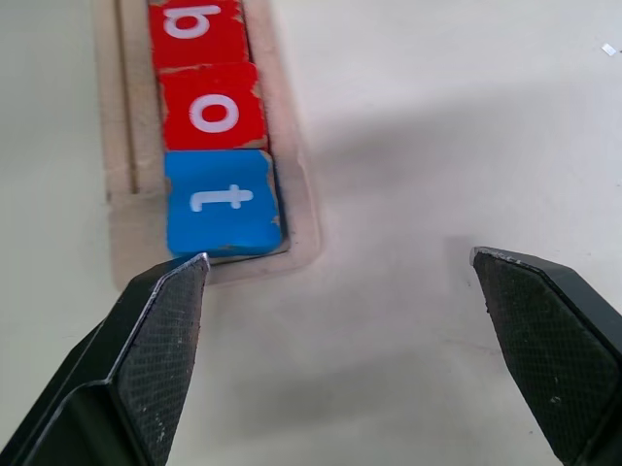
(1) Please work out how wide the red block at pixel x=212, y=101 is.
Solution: 3.0 centimetres
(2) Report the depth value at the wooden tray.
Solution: 12.9 centimetres
